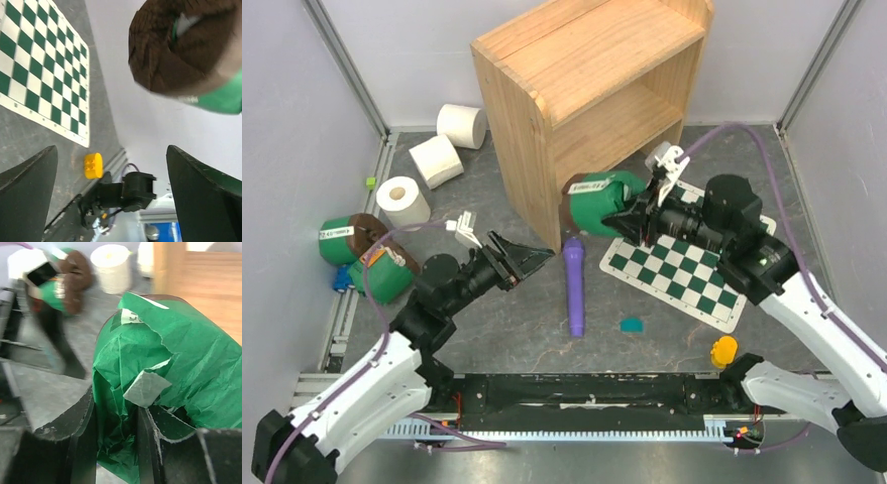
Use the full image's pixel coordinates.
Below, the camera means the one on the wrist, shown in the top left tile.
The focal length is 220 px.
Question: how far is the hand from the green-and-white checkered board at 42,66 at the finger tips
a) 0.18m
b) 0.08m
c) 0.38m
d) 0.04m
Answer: c

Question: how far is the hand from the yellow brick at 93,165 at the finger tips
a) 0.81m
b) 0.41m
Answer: b

